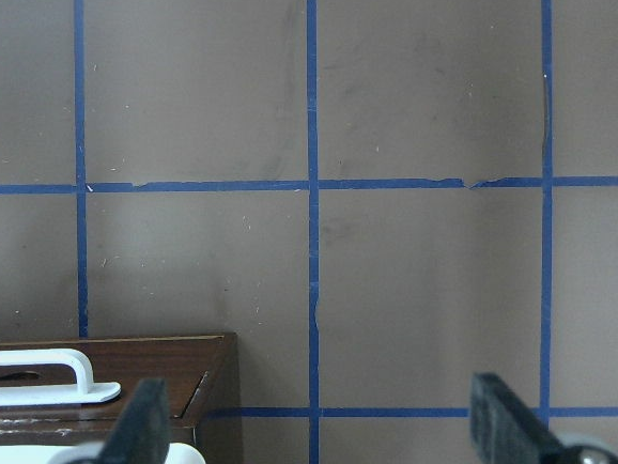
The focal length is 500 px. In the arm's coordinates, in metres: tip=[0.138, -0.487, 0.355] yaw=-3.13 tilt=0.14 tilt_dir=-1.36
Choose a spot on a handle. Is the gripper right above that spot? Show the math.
Handle: at (19, 358)
Going straight down, the gripper lands at: (303, 276)
Error right in the picture: about -0.229 m
Error up in the picture: about -0.049 m
Picture right, in the arm's axes = (cos(yaw), sin(yaw)) = (cos(-3.13), sin(-3.13)) = (-1.000, -0.012)
Picture up, in the arm's axes = (-sin(yaw), cos(yaw)) = (0.012, -1.000)
Move = error right * picture right + error up * picture up = -0.229 * (-1.000, -0.012) + (-0.049) * (0.012, -1.000) = (0.228, 0.052) m
Goal = tip + move = (0.138, -0.487) + (0.228, 0.052) = (0.366, -0.435) m
Distance to move = sqrt(0.228^2 + 0.052^2) = 0.234 m
Lined up (within 0.02 m)? 0.234 >= 0.02, so no
